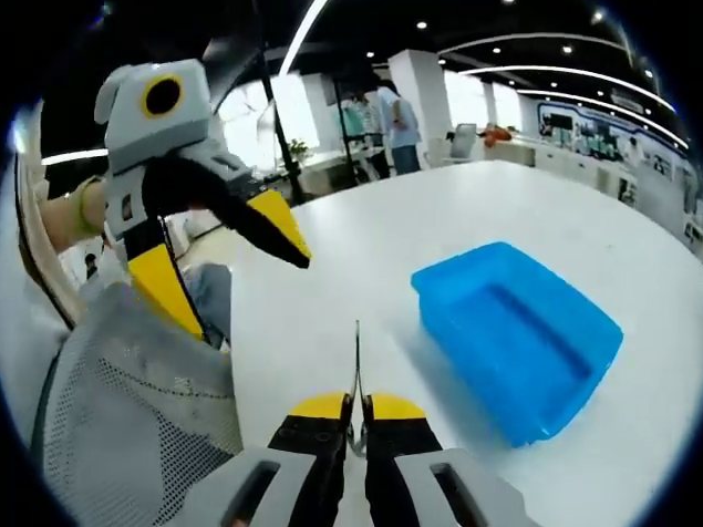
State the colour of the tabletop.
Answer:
The tabletop is white.
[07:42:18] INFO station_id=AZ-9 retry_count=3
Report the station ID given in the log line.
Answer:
The station ID is AZ-9.
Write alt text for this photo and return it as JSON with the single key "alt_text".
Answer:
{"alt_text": "Wide-angle view of a gripper over a white table with an open blue container, with a second gripper at the left and people in a bright office behind."}
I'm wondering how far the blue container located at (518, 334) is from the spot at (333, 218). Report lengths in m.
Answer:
That's roughly 0.429 metres.
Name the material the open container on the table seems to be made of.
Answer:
Smooth plastic
